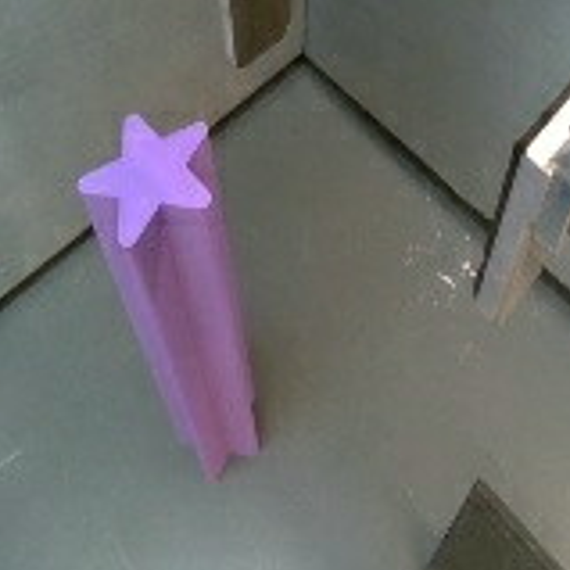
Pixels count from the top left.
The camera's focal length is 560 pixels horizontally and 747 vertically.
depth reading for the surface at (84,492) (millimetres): 296
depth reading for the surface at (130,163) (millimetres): 184
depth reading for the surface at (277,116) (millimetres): 409
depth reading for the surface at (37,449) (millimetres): 308
